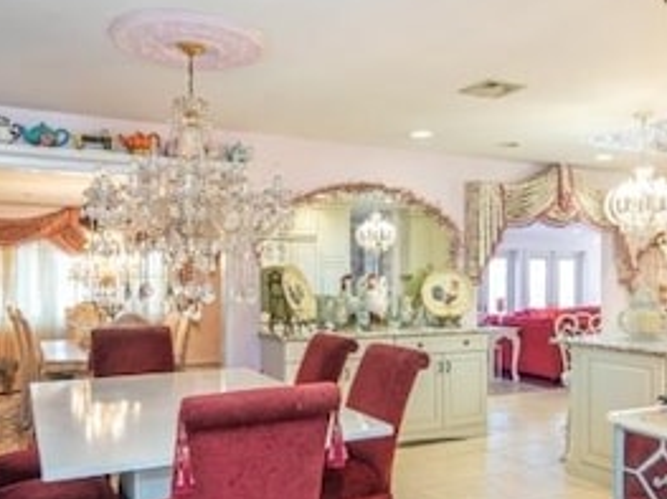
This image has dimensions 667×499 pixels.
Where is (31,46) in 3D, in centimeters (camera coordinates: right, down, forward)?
(-142, -95, 329)

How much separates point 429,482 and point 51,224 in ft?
19.2

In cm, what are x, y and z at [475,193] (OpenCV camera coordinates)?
(127, -48, 602)

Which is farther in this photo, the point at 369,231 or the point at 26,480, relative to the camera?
the point at 369,231

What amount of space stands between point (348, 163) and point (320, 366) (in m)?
2.52

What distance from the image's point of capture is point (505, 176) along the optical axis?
20.6 ft

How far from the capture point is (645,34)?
3047mm

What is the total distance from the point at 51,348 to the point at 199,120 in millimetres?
4501

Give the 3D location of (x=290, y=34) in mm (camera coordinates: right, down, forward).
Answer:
(-187, -955, 3096)

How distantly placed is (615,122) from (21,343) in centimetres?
595

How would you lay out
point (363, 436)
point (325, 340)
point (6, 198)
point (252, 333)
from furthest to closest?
point (6, 198) > point (252, 333) > point (325, 340) > point (363, 436)

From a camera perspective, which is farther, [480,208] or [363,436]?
[480,208]

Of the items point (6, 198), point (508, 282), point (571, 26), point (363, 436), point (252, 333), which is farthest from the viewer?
point (508, 282)

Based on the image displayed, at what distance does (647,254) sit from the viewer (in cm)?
689

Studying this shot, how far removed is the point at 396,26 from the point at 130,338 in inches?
99.5

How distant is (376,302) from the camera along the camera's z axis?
5751 mm

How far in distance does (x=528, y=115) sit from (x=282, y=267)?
7.01 ft

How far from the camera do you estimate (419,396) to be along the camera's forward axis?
5.15 m

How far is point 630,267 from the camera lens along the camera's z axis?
7.01m

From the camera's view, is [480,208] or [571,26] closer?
[571,26]

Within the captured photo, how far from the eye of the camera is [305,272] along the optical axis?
5.58 m

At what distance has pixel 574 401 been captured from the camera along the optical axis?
442 centimetres

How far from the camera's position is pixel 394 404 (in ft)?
9.70
